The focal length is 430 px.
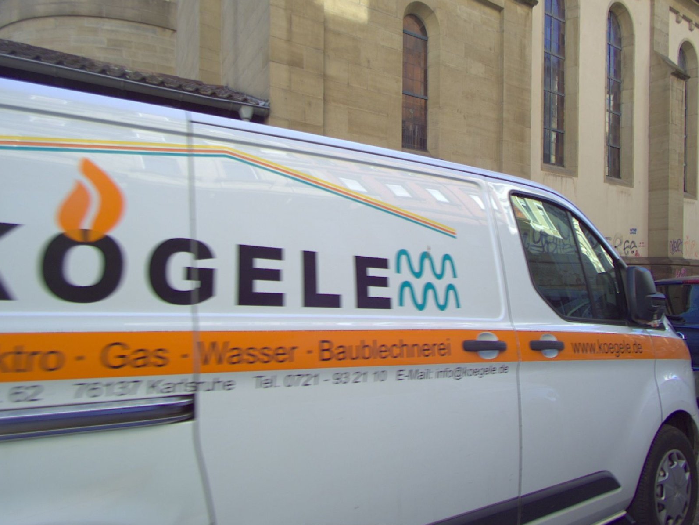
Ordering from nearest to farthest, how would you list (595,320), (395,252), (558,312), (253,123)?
(253,123), (395,252), (558,312), (595,320)

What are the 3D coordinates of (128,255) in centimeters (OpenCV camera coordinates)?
(-60, -2, 119)

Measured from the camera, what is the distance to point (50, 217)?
1.13m

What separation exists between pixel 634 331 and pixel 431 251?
1.51 metres

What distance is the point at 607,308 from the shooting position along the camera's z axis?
2.25 metres

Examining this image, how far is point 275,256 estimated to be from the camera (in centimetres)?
131

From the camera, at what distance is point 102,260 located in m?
1.07

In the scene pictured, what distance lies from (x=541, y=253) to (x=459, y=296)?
1.53ft

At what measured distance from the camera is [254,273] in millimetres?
1270

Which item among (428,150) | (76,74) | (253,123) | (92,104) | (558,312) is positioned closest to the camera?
(92,104)

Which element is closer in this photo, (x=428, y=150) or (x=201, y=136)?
(x=201, y=136)

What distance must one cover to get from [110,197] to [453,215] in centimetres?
115

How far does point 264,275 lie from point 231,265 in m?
0.10

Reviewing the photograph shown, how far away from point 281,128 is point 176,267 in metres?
0.57

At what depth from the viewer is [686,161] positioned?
13.0 metres

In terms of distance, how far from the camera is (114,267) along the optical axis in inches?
45.2

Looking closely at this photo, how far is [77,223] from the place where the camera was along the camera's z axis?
3.76 feet

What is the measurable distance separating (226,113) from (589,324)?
6.07ft

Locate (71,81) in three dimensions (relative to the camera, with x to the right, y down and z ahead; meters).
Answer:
(-0.66, -0.41, 1.04)

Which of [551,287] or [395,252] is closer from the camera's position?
[395,252]

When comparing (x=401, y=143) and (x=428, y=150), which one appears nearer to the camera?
(x=401, y=143)

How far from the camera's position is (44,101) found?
107 cm

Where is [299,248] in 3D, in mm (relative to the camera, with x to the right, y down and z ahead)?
(-159, -42, 1392)
